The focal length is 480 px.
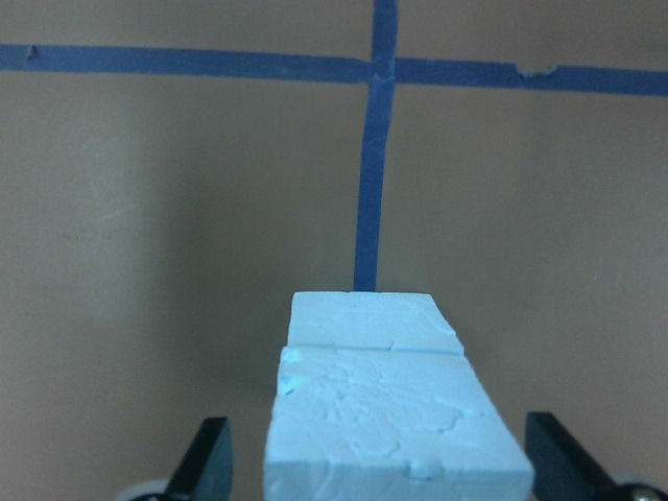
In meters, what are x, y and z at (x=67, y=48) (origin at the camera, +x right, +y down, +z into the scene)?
(-0.106, -0.080, 0.190)

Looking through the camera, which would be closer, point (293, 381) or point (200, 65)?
point (293, 381)

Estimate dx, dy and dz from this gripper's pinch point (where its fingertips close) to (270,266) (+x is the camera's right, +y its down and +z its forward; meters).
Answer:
(-0.041, -0.051, 0.052)

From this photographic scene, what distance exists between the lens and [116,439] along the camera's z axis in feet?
0.76

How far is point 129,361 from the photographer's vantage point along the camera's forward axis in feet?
0.73

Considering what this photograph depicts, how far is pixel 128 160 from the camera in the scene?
7.89 inches

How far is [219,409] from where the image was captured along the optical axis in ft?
0.75

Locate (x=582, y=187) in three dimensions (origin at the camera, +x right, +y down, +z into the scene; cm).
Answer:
(10.5, -2.8, 20.7)

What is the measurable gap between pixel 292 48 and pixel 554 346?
17.4 cm

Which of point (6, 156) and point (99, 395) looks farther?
point (99, 395)

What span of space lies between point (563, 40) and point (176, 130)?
0.523 feet

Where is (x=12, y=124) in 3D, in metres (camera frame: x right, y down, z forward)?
(-0.132, -0.052, 0.196)

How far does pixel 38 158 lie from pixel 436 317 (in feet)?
0.57

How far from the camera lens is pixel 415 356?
15.6cm

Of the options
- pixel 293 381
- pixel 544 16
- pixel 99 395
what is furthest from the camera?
pixel 99 395

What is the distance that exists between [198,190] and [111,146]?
3.9cm

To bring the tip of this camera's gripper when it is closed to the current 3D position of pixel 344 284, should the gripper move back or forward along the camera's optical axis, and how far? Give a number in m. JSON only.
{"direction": "forward", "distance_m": 0.054}

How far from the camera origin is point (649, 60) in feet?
0.64

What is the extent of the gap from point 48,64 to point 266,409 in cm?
17.4

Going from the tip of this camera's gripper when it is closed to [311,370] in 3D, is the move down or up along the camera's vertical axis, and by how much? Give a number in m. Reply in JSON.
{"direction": "up", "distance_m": 0.022}

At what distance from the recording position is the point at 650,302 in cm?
22.0

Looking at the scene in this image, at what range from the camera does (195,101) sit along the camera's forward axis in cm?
19.5

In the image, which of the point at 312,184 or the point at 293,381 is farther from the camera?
the point at 312,184

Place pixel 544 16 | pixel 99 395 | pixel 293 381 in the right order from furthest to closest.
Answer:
pixel 99 395 → pixel 544 16 → pixel 293 381

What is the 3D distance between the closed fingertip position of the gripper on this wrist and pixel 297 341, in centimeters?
3.7

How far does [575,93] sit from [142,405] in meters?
0.23

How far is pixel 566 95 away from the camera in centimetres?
19.7
